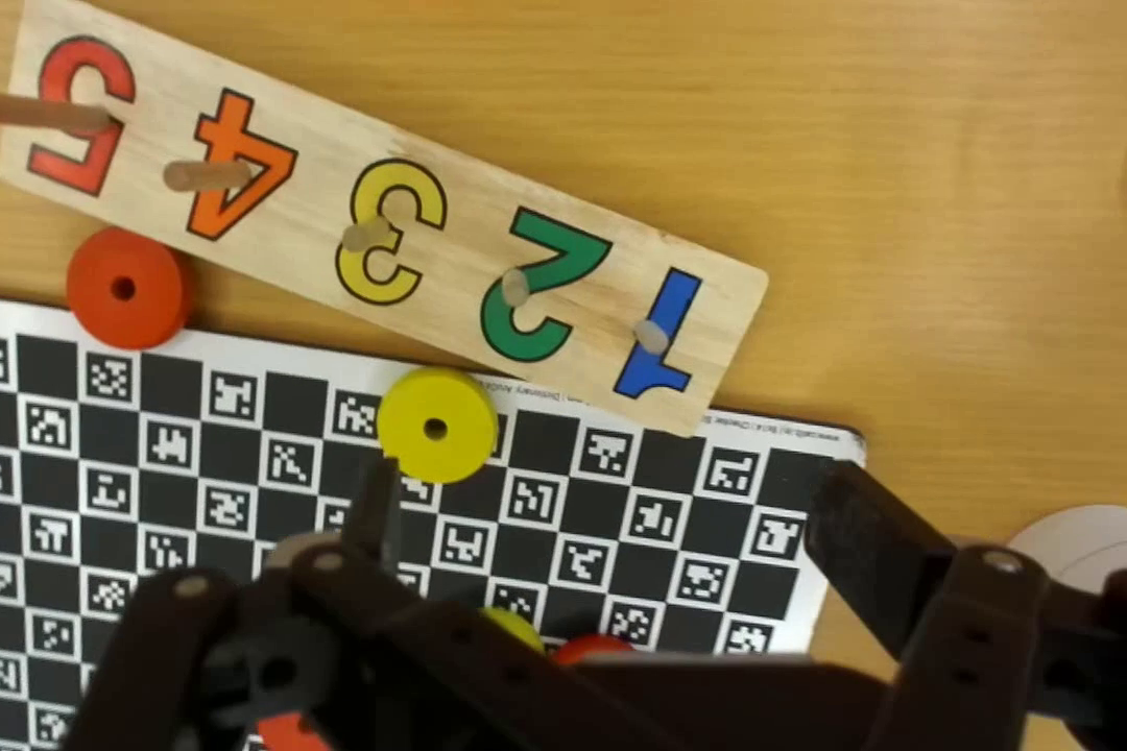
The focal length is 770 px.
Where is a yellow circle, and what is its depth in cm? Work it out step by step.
Position in the image: (438, 415)
Edge pixels: (377, 425), (497, 425)
Size in the image = 497 - 377 = 120 px
Actual size ~ 3.6 cm
Distance = focal length * actual size / size in the image = 770 * 3.6 / 120 = 23.1 cm
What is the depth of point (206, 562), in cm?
26.1
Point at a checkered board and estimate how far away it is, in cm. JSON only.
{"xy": [132, 462], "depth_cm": 25.1}
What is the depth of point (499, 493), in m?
0.248
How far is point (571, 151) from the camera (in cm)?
21.8
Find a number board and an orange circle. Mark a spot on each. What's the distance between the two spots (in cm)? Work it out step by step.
Number board: at (484, 222), depth ~ 21.1 cm
Orange circle: at (127, 283), depth ~ 23.1 cm
Difference across the image ~ 10.8 cm
Depth difference = 23.1 - 21.1 = 2.0 cm
Straight-line distance = sqrt(difference across the image**2 + depth difference**2) = sqrt(10.8**2 + 2.0**2) = 11.0 cm
